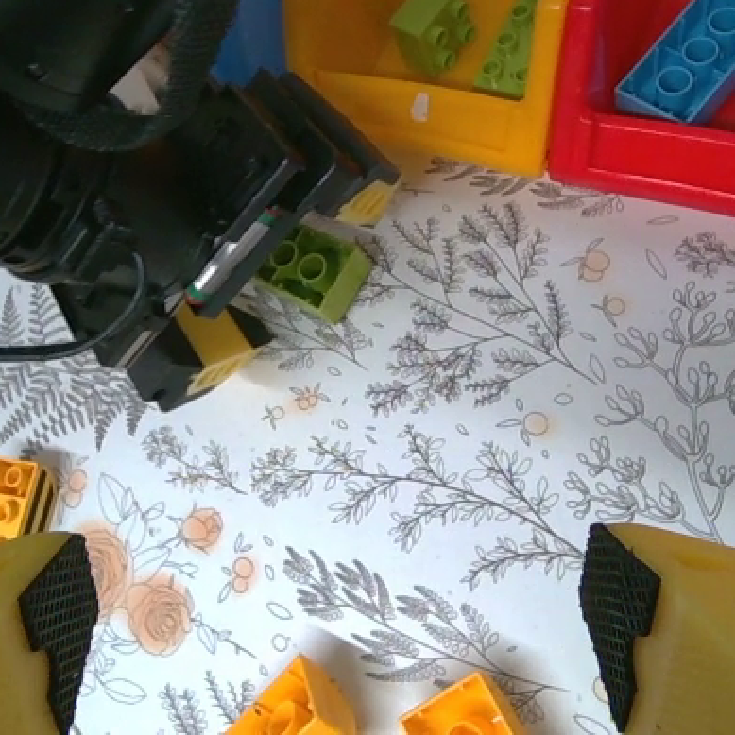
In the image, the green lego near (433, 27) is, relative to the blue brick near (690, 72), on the left.
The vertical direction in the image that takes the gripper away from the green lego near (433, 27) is down.
